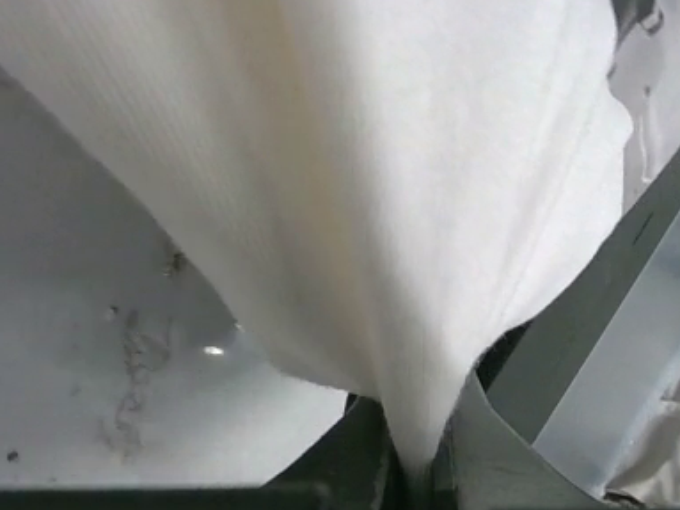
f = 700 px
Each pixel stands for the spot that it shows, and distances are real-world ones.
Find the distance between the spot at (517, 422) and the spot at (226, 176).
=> About 29.8 cm.
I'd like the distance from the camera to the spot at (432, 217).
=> About 9.9 cm.
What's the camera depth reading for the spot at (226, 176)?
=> About 9.9 cm.
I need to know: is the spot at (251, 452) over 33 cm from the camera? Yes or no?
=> No.
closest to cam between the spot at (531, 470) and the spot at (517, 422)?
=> The spot at (531, 470).
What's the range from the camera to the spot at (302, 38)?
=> About 9.1 cm.
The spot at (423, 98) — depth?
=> About 9.8 cm.
